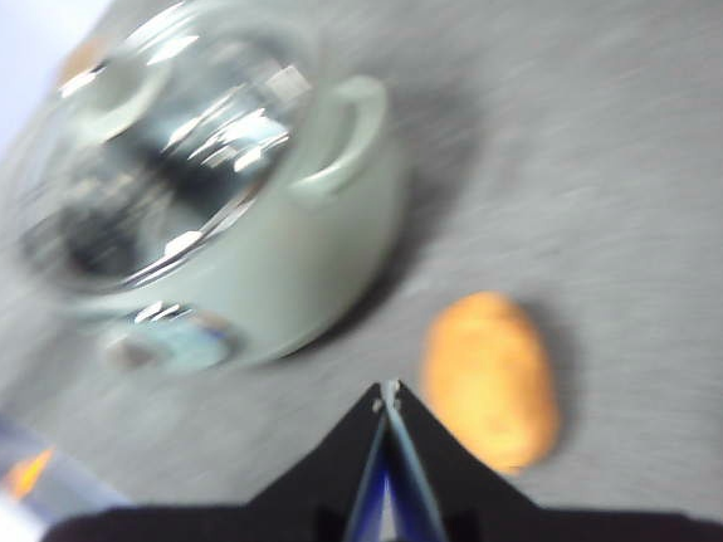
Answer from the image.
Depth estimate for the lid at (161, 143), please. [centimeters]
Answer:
44.3
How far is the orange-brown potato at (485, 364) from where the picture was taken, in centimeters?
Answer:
29.2
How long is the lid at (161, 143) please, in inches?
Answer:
9.2
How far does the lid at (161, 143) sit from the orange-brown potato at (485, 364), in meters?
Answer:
0.312
